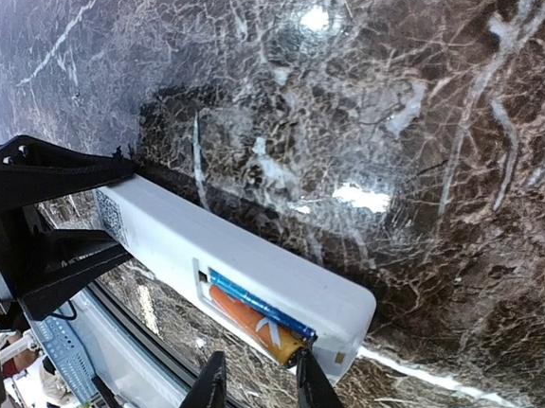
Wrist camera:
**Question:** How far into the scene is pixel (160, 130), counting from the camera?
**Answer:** 134 millimetres

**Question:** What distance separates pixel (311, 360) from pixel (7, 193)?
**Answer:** 134 millimetres

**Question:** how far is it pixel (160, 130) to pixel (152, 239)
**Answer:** 48 millimetres

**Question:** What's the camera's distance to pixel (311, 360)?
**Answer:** 84 millimetres

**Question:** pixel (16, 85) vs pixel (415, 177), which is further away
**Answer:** Pixel (16, 85)

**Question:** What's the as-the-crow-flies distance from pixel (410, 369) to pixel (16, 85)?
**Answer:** 453 millimetres

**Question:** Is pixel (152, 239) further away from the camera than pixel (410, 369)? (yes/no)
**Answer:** Yes

